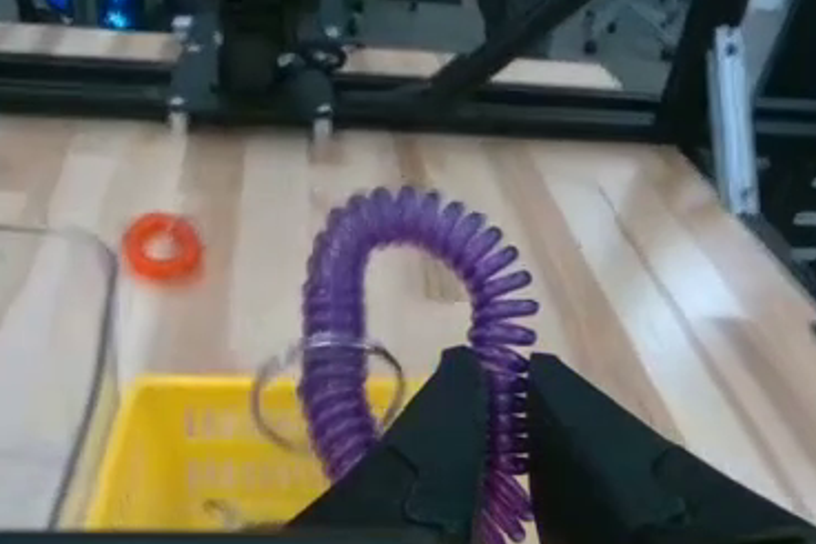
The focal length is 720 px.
required jaw opening for the orange-red spring keychain ... 4 cm
the orange-red spring keychain distance from lens ... 43 cm
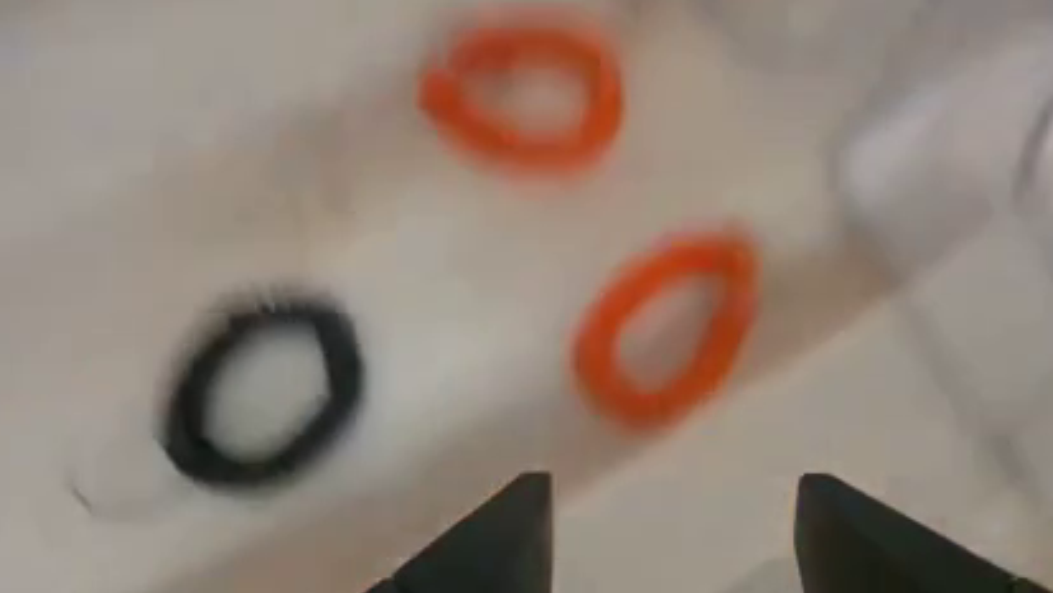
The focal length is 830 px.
required jaw opening for the black keychain near [286, 314] ... 5 cm
the black keychain near [286, 314] distance from lens ... 21 cm
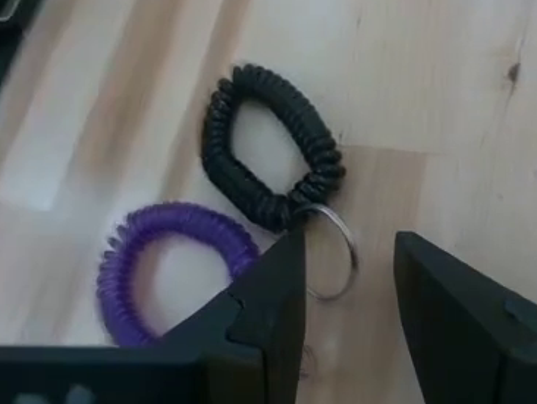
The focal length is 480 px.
required jaw opening for the black coil ... 4 cm
the purple spring keychain distance from lens ... 14 cm
